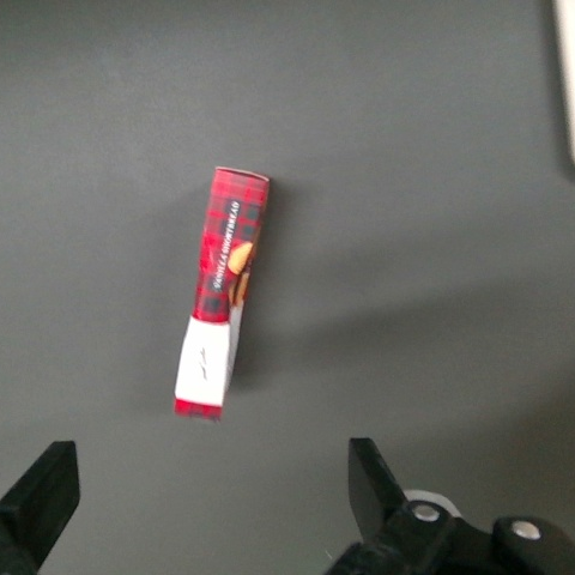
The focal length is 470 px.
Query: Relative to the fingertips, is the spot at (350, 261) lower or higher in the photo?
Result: higher
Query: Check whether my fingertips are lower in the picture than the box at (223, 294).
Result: yes
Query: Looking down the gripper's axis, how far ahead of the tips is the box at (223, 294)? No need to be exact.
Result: 21 cm
